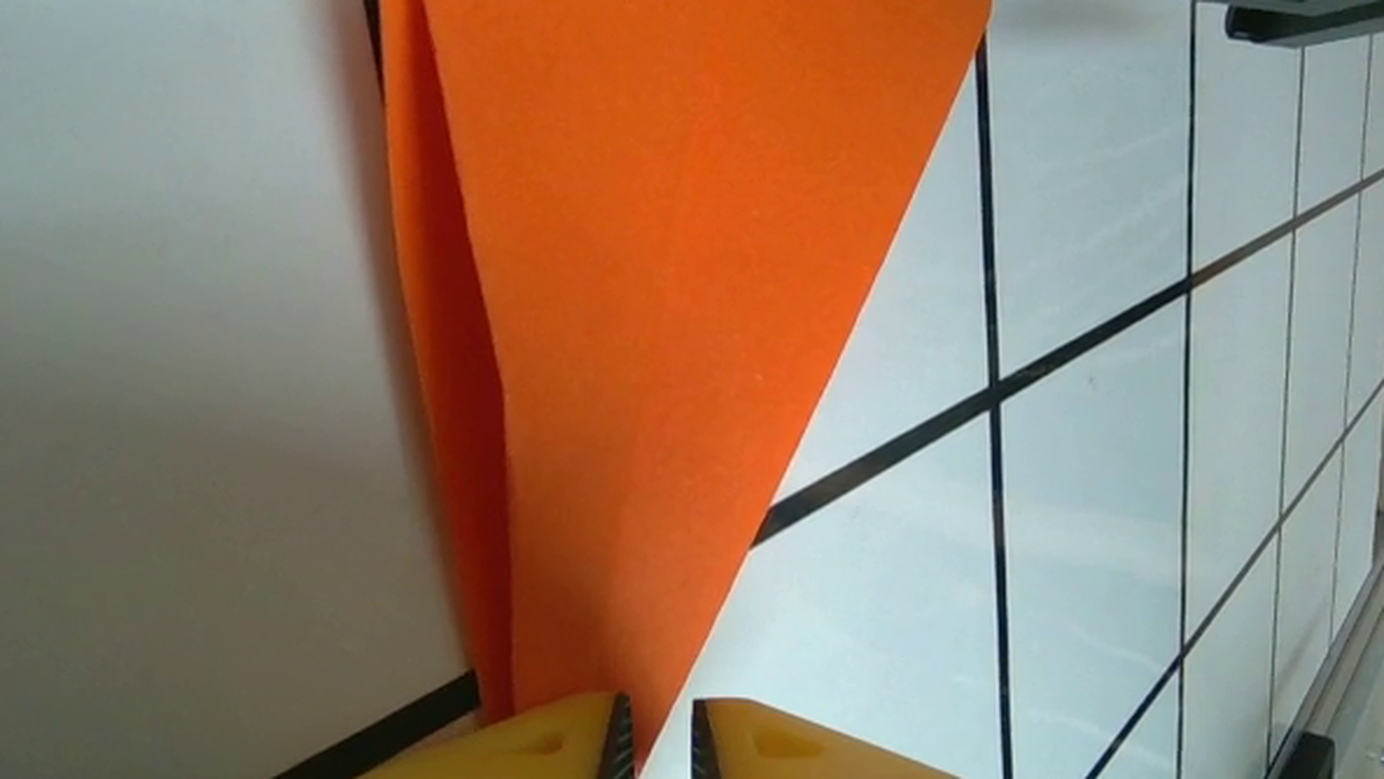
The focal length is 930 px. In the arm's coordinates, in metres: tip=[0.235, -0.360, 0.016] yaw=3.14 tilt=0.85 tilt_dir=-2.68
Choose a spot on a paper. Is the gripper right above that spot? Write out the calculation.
Paper: at (675, 190)
Where the gripper would land: (619, 718)
Gap right in the picture ≈ 0.007 m
Gap up in the picture ≈ 0.055 m
Picture right, in the arm's axes = (cos(yaw), sin(yaw)) = (cos(3.14), sin(3.14)) = (-1.000, 0.002)
Picture up, in the arm's axes = (-sin(yaw), cos(yaw)) = (-0.002, -1.000)
Move = gap right * picture right + gap up * picture up = 0.007 * (-1.000, 0.002) + 0.055 * (-0.002, -1.000) = (-0.007, -0.055) m
Target = tip + move = (0.235, -0.360) + (-0.007, -0.055) = (0.228, -0.415) m
Length of the move = sqrt((-0.007)^2 + (-0.055)^2) = 0.055 m
Lined up (within 0.02 m)? 0.055 >= 0.02, so no
